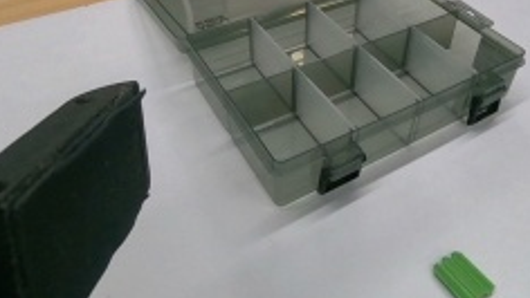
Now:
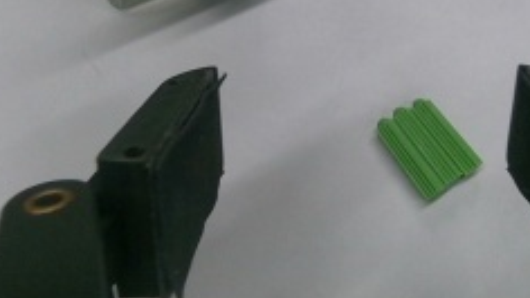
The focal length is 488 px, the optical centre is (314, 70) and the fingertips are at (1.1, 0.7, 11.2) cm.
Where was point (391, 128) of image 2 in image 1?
[441, 268]
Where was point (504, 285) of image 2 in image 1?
out of view
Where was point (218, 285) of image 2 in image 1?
out of view
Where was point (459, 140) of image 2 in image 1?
[481, 274]
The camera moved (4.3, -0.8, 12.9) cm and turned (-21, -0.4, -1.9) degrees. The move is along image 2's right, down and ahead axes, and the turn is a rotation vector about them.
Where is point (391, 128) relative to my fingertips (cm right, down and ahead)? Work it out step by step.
In image 1: (441, 268)
Lens distortion: too large to triangulate
Estimated depth ≈ 13.8 cm
Right of the camera = (x − centre x) × depth ÷ focal length = (391 − 314) × 13.8 ÷ 488 = 2.2 cm
Down from the camera = (y − centre y) × depth ÷ focal length = (128 − 70) × 13.8 ÷ 488 = 1.6 cm
Offset = (right, down, depth) − fingertips = (2.2, 1.6, 13.8) − (1.1, 0.7, 11.2) = (1.1, 0.9, 2.6) cm
Would closing now pinch that exact spot? no
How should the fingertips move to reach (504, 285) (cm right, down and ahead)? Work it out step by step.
In image 1: out of view, so can't triangulate
Estimated depth ≈ 12.2 cm
Right of the camera = (x − centre x) × depth ÷ focal length = (504 − 314) × 12.2 ÷ 488 = 4.8 cm
Down from the camera = (y − centre y) × depth ÷ focal length = (285 − 70) × 12.2 ÷ 488 = 5.4 cm
Offset = (right, down, depth) − fingertips = (4.8, 5.4, 12.2) − (1.1, 0.7, 11.2) = (3.7, 4.7, 1.0) cm
Would closing now pinch that exact spot? no
